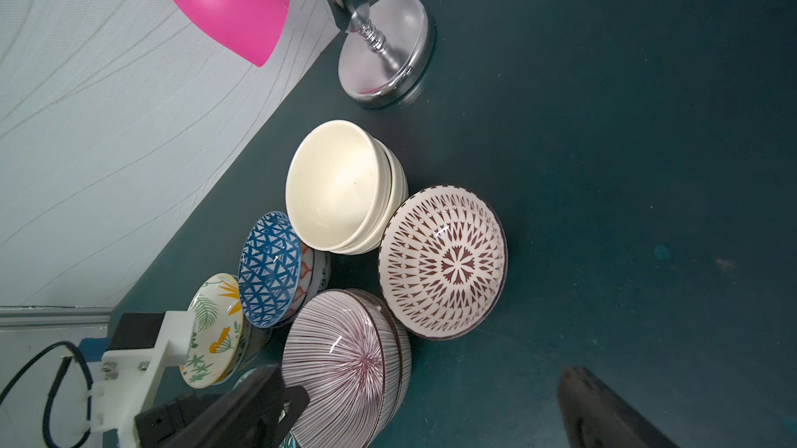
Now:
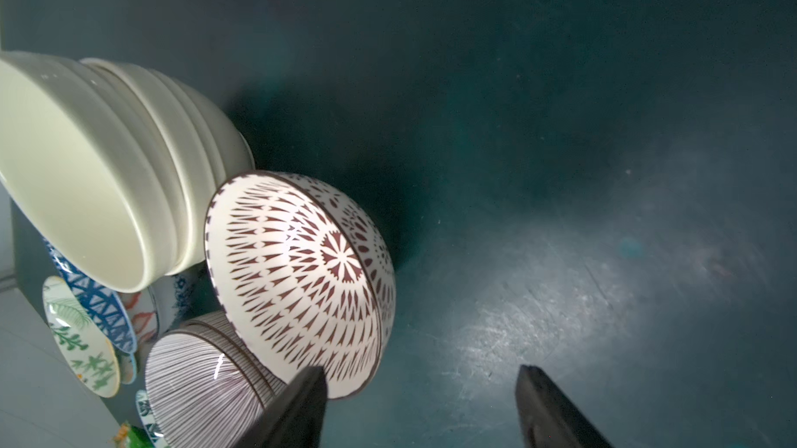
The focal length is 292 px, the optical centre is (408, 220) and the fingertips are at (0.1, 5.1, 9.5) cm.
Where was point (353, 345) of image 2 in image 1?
[459, 319]
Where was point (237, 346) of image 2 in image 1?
[375, 305]
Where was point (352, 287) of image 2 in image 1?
[461, 287]
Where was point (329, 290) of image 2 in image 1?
[442, 290]
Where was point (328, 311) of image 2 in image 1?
[440, 303]
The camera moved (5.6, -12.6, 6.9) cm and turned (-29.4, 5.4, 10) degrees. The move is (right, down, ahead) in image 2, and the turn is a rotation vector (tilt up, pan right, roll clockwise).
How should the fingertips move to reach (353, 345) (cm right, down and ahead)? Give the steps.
In image 1: (459, 319)
Lens distortion: small
With the camera's turn undone = (459, 319) rotated by (29.4, -5.4, -10) degrees = (432, 158)
Parallax in y = 158 - 345 = -187 px
Pixels from centre = 158 - 220 = -62 px
Depth = (focal length · move down - pixels from centre · move ahead) / parallax = (292 · (-12.6) - (-62) · 6.9) / (-187) = (-3679.2 - (-427.8)) / (-187) = -3251.4 / (-187) = 17.4 cm
Right of the camera ≈ -3.3 cm
Down from the camera ≈ 6.9 cm
Offset = (right, down, depth) - fingertips = (-3.3, 6.9, 17.4) - (0.1, 5.1, 9.5) = (-3.4, 1.8, 7.9) cm
Between the fingers? no
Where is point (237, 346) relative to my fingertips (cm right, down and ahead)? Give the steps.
In image 1: (375, 305)
Lens distortion: small
With the camera's turn undone = (375, 305) rotated by (29.4, -5.4, -10) degrees = (349, 159)
Parallax in y = 159 - 346 = -187 px
Pixels from centre = 159 - 220 = -61 px
Depth = (focal length · move down - pixels from centre · move ahead) / parallax = (292 · (-12.6) - (-61) · 6.9) / (-187) = (-3679.2 - (-420.9)) / (-187) = -3258.3 / (-187) = 17.4 cm
Right of the camera ≈ -10.3 cm
Down from the camera ≈ 7.0 cm
Offset = (right, down, depth) - fingertips = (-10.3, 7.0, 17.4) - (0.1, 5.1, 9.5) = (-10.4, 1.9, 7.9) cm
Between the fingers? no
